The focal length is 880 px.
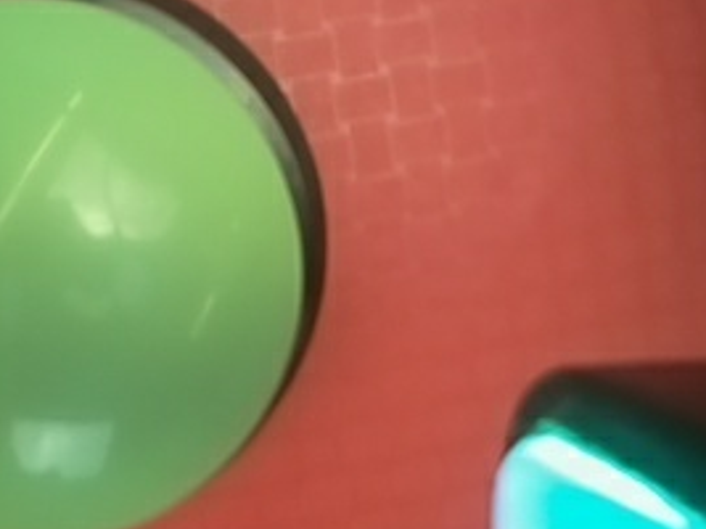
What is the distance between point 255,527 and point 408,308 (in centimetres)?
4.5

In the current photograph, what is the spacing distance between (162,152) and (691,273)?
10.2cm

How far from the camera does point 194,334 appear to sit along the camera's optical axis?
0.109 m

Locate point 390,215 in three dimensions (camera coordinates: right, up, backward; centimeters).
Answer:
(0.6, 0.8, -14.7)

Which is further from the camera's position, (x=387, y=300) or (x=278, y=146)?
(x=387, y=300)

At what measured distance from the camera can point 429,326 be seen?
0.500 feet

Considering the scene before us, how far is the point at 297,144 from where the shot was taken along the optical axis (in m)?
0.124

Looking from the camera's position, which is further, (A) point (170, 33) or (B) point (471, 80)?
(B) point (471, 80)

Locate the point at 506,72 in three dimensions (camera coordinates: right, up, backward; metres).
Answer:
(0.026, 0.032, -0.149)

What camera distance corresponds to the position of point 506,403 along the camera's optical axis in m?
0.158

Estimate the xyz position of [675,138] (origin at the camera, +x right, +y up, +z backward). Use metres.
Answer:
(0.055, 0.022, -0.159)

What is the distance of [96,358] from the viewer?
0.347 ft

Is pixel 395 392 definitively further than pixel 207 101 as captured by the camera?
Yes

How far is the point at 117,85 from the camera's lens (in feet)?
0.337

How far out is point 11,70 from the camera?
3.90 inches

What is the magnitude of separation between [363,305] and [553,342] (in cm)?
3.4

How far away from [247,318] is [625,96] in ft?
0.268

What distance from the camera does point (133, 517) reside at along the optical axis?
0.111 metres

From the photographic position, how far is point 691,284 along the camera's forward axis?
0.164m

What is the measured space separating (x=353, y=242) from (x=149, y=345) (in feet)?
0.159
